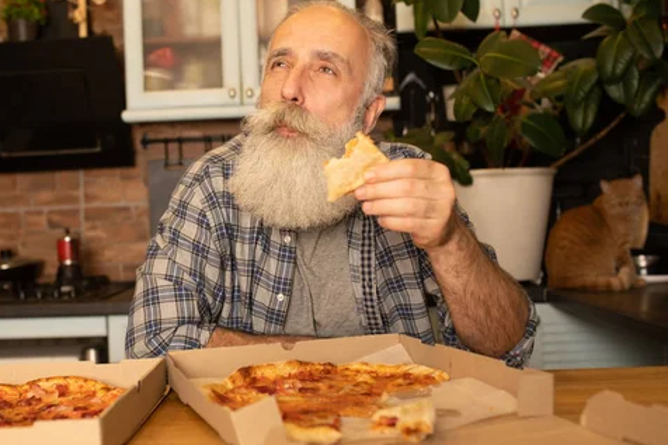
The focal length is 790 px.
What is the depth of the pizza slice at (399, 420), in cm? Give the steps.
Endpoints: (370, 425), (436, 418)
Actual size ≈ 6.8 cm
Size in pixels = √((436 - 370)² + (425 - 418)²) = 66 px
Depth = focal length · actual size / size in pixels = 790 · 6.8 / 66 = 81.4 cm
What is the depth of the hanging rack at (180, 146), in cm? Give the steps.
Endpoints: (140, 138), (231, 138)
Actual size ≈ 39.2 cm
Size in pixels = 231 - 140 = 91 px
Depth = focal length · actual size / size in pixels = 790 · 39.2 / 91 = 340.3 cm
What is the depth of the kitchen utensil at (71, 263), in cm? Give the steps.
Endpoints: (68, 228), (68, 291)
Actual size ≈ 24.9 cm
Size in pixels = 291 - 228 = 63 px
Depth = focal length · actual size / size in pixels = 790 · 24.9 / 63 = 312.2 cm
